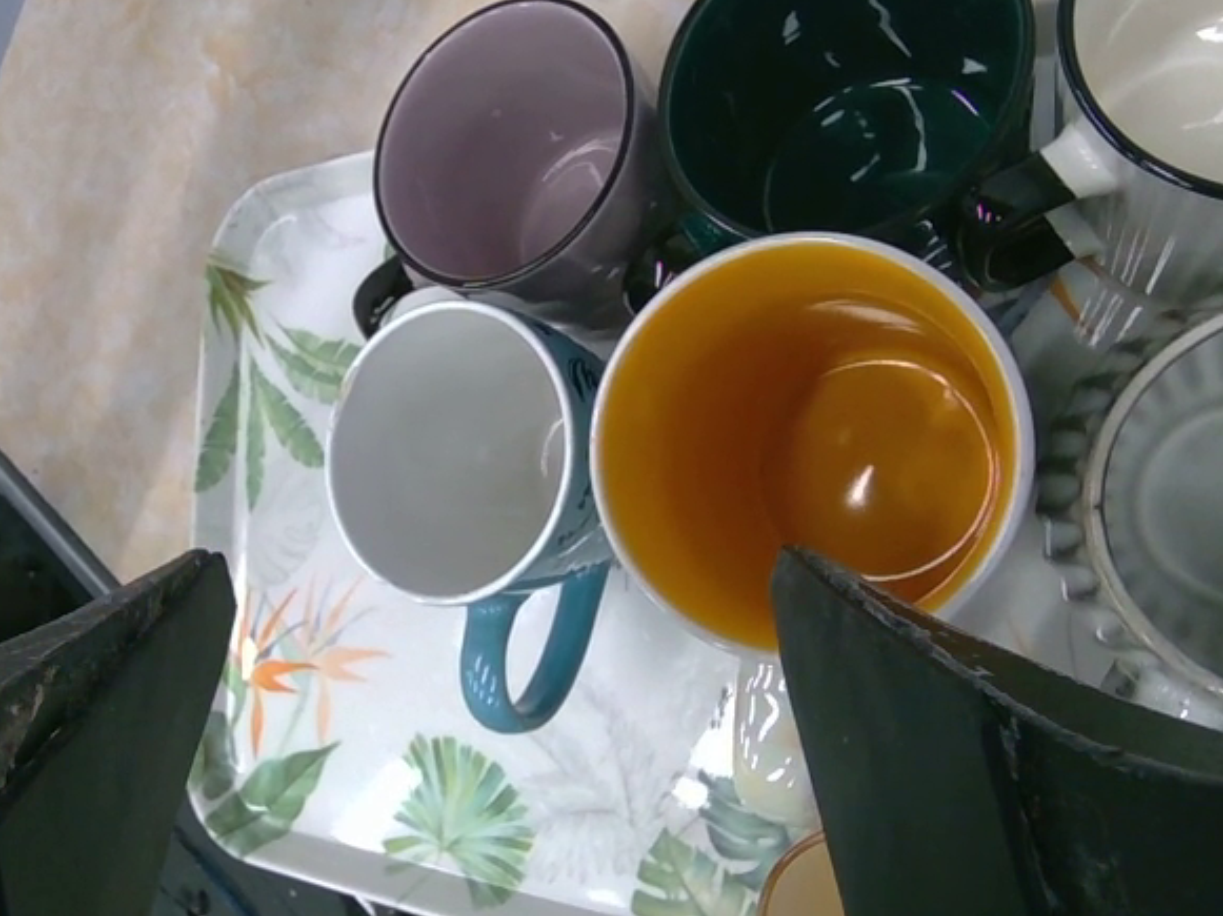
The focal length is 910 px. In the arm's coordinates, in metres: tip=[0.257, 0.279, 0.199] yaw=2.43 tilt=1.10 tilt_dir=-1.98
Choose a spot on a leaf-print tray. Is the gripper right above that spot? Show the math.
Leaf-print tray: pixel (571, 830)
Spot straight below the gripper: (629, 571)
Gap right in the image ≈ -0.080 m
Gap up in the image ≈ -0.091 m
Image right, in the arm's axes = (cos(yaw), sin(yaw)) = (cos(2.43), sin(2.43)) = (-0.757, 0.653)
Image up, in the arm's axes = (-sin(yaw), cos(yaw)) = (-0.653, -0.757)
Move = gap right × image right + gap up × image up = -0.080 × (-0.757, 0.653) + (-0.091) × (-0.653, -0.757) = (0.120, 0.017) m
Goal = tip + move = (0.257, 0.279) + (0.120, 0.017) = (0.377, 0.296) m
Length of the move = √(0.120² + 0.017²) = 0.121 m
Lined up (within 0.02 m)? 0.121 ≥ 0.02, so no
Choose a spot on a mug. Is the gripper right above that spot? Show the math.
Mug: pixel (459, 476)
Spot straight below the gripper: (629, 571)
Gap right in the image ≈ -0.076 m
Gap up in the image ≈ 0.030 m
Image right, in the arm's axes = (cos(yaw), sin(yaw)) = (cos(2.43), sin(2.43)) = (-0.757, 0.653)
Image up, in the arm's axes = (-sin(yaw), cos(yaw)) = (-0.653, -0.757)
Move = gap right × image right + gap up × image up = -0.076 × (-0.757, 0.653) + 0.030 × (-0.653, -0.757) = (0.038, -0.072) m
Goal = tip + move = (0.257, 0.279) + (0.038, -0.072) = (0.295, 0.207) m
Length of the move = √(0.038² + (-0.072)²) = 0.081 m
Lined up (within 0.02 m)? 0.081 ≥ 0.02, so no
